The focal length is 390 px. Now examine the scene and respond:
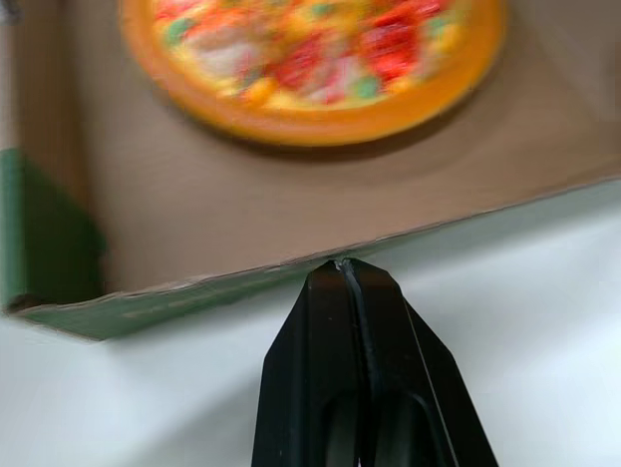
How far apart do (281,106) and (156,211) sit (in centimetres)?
6.1

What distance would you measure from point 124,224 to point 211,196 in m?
0.034

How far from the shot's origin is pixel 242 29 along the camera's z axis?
0.498ft

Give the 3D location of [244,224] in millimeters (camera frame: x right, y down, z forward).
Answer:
(-25, -3, 146)

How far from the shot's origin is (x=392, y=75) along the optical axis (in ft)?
0.483

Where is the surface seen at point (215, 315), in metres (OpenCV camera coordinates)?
(-0.033, 0.029, 0.137)

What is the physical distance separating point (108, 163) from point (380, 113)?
0.355 ft

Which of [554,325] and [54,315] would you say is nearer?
[54,315]

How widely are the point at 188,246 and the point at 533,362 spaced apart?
126mm

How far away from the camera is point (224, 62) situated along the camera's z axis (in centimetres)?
14.8

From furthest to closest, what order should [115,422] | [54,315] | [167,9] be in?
[167,9] > [115,422] > [54,315]

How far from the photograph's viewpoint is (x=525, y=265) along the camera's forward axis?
0.466 feet

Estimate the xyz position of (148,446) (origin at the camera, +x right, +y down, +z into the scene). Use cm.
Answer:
(-5.1, 6.7, 12.2)

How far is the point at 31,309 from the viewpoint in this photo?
0.274 ft

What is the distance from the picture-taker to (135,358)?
13.2cm

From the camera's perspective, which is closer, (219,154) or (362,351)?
(362,351)

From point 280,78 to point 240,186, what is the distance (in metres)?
0.043

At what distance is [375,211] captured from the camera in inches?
5.83

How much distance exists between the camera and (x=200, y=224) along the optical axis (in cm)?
14.6

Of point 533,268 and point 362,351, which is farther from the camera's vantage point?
point 533,268

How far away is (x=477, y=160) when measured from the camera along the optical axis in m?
0.155

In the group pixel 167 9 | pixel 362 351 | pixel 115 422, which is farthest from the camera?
pixel 167 9

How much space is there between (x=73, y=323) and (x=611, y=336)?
0.557 feet
